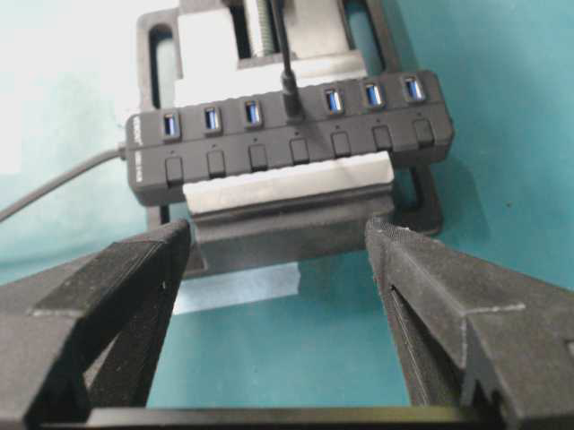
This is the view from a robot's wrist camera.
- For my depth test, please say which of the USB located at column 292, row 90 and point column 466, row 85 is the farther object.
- Point column 466, row 85.
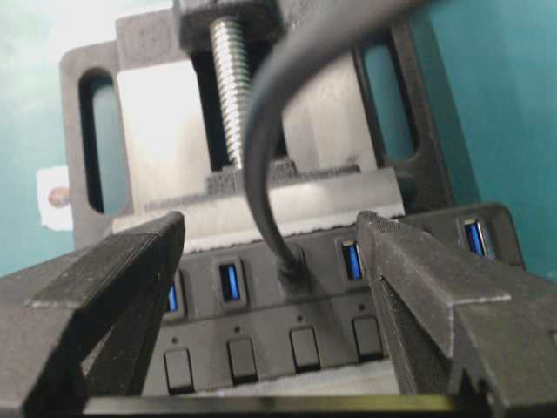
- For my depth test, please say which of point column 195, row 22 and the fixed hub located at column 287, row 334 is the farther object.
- Point column 195, row 22.
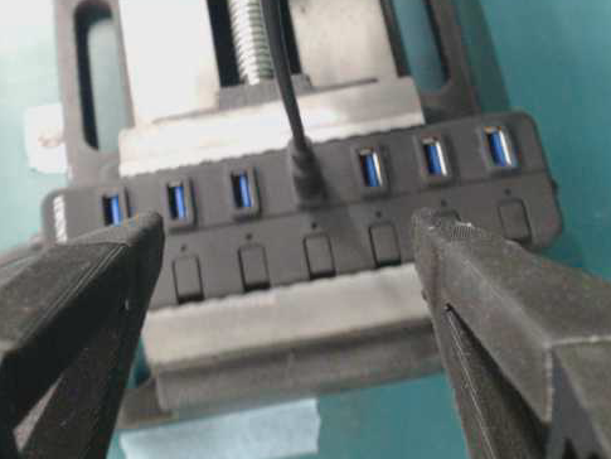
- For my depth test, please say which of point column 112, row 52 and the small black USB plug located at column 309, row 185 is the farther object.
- Point column 112, row 52.
